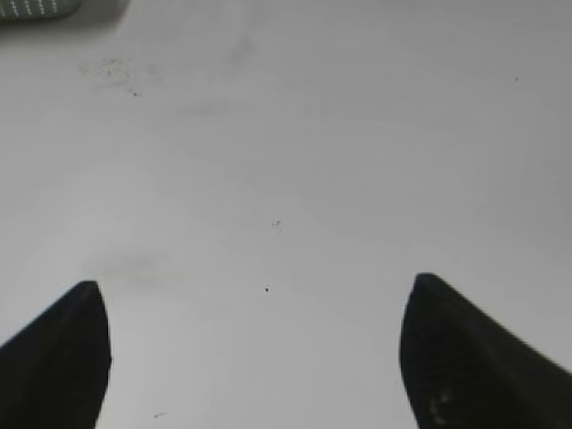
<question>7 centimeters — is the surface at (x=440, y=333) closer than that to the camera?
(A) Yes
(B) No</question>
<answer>B</answer>
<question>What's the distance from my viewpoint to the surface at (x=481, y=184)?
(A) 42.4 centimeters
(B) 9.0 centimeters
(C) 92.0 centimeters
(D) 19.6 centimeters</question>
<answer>A</answer>
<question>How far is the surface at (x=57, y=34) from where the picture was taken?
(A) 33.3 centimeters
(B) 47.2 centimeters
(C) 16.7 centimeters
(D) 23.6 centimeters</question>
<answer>B</answer>
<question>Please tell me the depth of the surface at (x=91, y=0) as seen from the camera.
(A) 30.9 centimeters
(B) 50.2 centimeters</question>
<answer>B</answer>
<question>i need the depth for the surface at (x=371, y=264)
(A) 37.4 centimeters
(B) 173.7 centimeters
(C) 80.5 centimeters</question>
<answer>A</answer>
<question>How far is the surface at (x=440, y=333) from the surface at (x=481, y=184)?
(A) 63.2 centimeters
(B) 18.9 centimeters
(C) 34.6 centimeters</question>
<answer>C</answer>
